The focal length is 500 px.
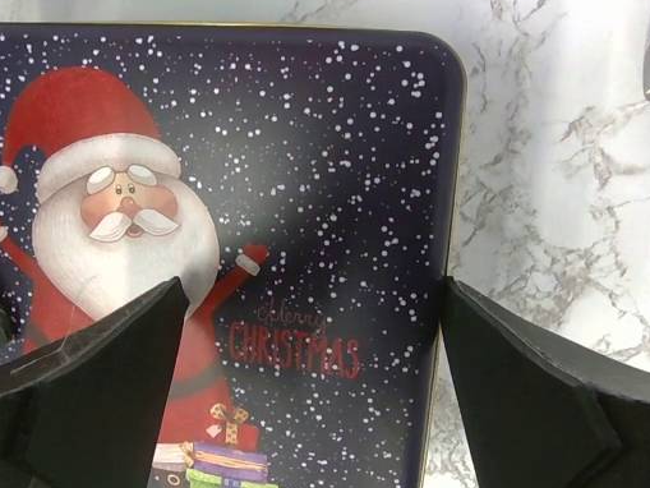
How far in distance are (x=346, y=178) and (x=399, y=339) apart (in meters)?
0.048

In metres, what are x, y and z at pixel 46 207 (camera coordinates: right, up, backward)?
(-0.089, 0.012, -0.156)

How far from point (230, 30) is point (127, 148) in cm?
4.7

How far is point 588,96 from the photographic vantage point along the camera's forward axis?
0.571ft

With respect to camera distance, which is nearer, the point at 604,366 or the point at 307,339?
the point at 604,366

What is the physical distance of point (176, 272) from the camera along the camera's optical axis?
15.2cm

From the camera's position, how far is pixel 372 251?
0.456ft

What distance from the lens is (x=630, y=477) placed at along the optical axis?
0.207 ft

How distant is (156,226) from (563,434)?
0.119 metres

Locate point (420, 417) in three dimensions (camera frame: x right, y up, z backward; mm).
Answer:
(28, -51, -148)

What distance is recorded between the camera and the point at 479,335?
11.7 centimetres

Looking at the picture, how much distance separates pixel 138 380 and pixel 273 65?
0.086 metres

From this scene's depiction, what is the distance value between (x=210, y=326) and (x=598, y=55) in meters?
0.159

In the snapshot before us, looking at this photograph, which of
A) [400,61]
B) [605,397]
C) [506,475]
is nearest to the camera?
[605,397]

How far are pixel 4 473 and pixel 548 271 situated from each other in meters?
0.179

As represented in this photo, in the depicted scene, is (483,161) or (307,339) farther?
(483,161)

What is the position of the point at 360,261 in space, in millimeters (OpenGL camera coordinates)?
(10, -5, -140)

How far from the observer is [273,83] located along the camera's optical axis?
0.437ft

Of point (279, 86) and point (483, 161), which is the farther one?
point (483, 161)

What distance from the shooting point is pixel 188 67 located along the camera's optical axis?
0.450 ft

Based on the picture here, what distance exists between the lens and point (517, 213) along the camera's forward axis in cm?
18.8

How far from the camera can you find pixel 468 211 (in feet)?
0.630

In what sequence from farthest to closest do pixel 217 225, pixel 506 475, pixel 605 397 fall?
pixel 217 225, pixel 506 475, pixel 605 397
